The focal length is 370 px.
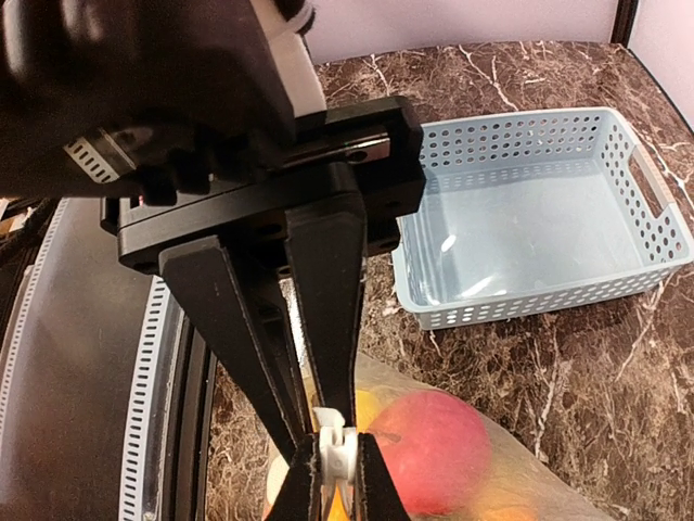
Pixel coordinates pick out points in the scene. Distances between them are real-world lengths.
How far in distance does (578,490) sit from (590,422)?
0.065m

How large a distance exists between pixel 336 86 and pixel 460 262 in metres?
0.380

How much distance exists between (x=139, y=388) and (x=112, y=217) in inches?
15.32

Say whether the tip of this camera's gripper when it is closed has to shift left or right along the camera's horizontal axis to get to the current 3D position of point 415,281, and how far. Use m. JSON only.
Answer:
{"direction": "right", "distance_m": 0.076}

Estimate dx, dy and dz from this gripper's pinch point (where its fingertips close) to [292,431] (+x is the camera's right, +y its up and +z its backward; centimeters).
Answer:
(-1.3, 0.5, -0.2)

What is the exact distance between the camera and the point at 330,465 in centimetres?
8.3

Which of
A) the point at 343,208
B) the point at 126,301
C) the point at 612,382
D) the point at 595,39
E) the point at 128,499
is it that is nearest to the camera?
the point at 343,208

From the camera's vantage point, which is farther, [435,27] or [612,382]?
[435,27]

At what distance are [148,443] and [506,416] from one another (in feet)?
1.280

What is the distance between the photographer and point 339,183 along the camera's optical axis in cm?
9.1

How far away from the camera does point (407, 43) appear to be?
60.2cm

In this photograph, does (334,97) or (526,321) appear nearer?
(526,321)

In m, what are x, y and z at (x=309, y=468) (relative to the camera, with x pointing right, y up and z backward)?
(-0.006, -0.046, -0.074)

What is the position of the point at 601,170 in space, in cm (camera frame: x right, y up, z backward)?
(33.3, 11.4, -37.8)

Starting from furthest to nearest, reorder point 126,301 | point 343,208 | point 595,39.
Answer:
1. point 595,39
2. point 126,301
3. point 343,208

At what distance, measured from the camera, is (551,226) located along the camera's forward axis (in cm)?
36.9

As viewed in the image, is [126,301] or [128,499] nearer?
[128,499]

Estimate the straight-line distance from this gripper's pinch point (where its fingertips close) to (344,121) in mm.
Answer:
90

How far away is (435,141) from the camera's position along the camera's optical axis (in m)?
0.390

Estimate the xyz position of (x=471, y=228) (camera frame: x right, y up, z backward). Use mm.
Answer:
(148, 37, -393)

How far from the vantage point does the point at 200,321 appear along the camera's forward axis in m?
0.092

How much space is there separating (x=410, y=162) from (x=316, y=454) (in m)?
0.086

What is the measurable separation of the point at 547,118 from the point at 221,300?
0.409 meters

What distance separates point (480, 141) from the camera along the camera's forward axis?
1.273 feet

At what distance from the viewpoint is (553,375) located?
303mm

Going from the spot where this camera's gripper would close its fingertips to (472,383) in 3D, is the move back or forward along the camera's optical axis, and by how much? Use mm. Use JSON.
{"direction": "forward", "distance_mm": 229}

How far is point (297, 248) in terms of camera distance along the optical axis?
3.51 inches
